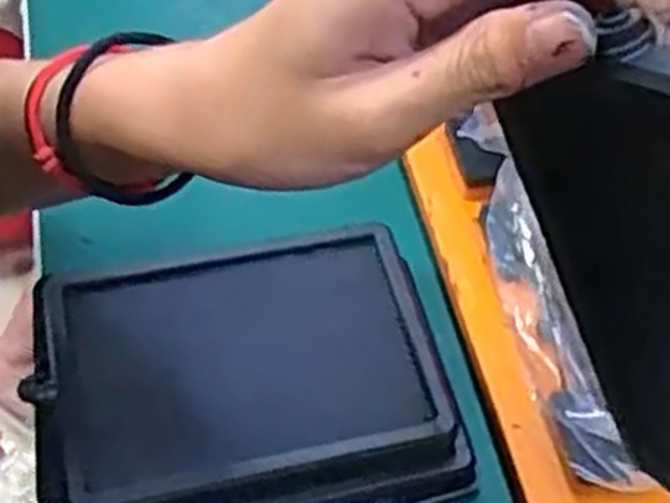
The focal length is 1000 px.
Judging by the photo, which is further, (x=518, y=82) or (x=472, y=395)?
(x=472, y=395)

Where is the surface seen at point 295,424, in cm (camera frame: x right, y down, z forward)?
(-1.7, 7.3, 42.4)

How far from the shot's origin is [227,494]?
0.42 meters

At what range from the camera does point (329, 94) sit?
9.06 inches

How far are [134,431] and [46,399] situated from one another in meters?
0.04

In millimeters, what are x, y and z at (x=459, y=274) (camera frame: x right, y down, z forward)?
(60, 11, 481)

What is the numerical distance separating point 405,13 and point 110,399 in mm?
259

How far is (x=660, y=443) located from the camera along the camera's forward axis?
295mm

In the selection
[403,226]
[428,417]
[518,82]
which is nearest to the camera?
[518,82]

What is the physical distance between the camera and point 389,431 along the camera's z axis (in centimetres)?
42.0

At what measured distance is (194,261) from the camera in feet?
1.55

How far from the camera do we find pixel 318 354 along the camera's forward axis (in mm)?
448

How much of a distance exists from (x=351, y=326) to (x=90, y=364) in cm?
11.6

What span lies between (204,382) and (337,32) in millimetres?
243

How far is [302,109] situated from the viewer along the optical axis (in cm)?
23.4

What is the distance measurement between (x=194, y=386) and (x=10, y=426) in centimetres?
84.8

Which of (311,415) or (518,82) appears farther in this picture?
(311,415)

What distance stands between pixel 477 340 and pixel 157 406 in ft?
0.49

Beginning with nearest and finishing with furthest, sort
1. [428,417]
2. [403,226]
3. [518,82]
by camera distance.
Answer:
[518,82]
[428,417]
[403,226]

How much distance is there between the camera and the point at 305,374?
0.44 m

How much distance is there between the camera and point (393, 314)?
0.46 m

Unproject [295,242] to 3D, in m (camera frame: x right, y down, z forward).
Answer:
(-0.019, -0.004, 0.486)
